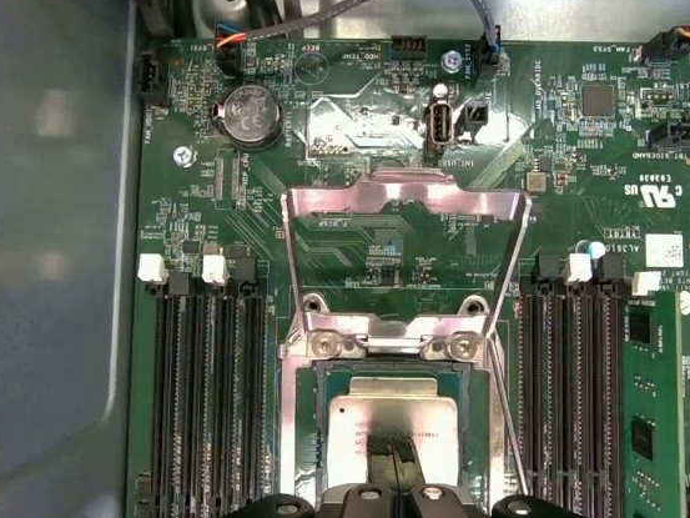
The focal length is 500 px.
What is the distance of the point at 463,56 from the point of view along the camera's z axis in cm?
17.3

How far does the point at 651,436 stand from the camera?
0.143m

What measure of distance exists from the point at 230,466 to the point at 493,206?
122 mm

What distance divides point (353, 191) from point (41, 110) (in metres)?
0.085

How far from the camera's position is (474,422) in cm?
16.4

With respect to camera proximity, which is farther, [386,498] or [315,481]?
[315,481]

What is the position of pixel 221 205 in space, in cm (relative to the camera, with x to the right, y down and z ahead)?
(-4.3, -1.9, 17.5)

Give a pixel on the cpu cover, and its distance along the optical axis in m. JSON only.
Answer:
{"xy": [337, 202], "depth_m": 0.120}

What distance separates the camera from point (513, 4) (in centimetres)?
18.7

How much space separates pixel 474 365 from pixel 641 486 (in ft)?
0.201

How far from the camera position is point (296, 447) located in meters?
0.168

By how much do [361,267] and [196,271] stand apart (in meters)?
0.057

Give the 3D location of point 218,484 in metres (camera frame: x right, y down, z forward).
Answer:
(-0.042, 0.076, 0.168)

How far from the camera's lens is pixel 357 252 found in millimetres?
172

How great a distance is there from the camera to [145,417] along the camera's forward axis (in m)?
0.171

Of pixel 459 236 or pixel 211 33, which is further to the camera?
pixel 211 33

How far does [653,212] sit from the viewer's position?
0.549 ft
